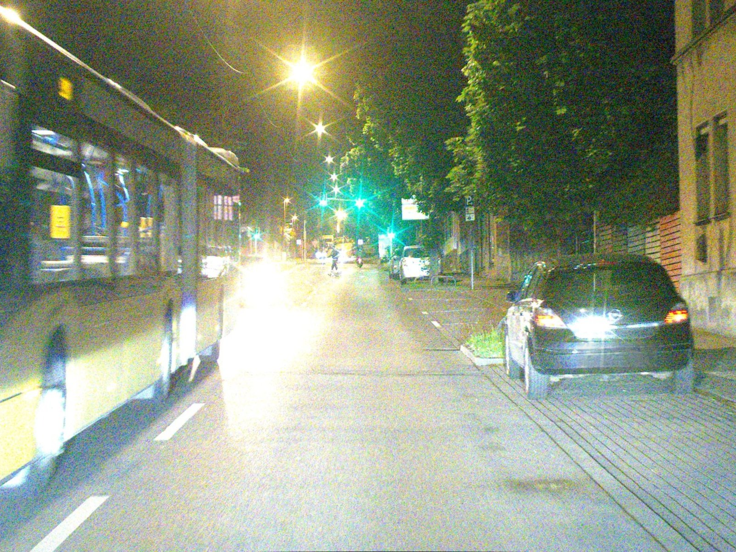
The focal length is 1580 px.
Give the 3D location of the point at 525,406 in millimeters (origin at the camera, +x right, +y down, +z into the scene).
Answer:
(1581, 1307, 15820)

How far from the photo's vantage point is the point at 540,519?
30.1 feet

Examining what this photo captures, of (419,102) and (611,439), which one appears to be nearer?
(611,439)

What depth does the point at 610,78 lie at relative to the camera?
21.7 metres

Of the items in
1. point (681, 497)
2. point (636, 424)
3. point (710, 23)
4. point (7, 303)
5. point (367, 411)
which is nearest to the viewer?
point (7, 303)

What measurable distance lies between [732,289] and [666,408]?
9.94 meters

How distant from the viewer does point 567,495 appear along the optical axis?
10.1 meters

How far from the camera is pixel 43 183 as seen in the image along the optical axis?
8.04 metres

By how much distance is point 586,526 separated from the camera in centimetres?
902

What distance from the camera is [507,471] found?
11088mm

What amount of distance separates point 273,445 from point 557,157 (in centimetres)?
988

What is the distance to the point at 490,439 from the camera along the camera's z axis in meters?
13.1

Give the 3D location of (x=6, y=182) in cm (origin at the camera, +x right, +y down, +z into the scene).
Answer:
(-181, -46, 792)

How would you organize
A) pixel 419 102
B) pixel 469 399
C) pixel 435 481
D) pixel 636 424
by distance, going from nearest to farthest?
pixel 435 481 → pixel 636 424 → pixel 469 399 → pixel 419 102

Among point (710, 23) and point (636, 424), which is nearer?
point (636, 424)

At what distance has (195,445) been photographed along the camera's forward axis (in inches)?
498

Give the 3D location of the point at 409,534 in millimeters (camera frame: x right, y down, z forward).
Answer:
(230, 1425, 8744)

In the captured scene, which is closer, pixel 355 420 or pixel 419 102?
pixel 355 420

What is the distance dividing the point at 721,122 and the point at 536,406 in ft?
37.3

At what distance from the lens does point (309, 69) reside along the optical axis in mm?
59377

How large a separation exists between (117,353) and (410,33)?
4350 centimetres

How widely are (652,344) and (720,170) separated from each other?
1174cm

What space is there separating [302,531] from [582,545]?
154 centimetres
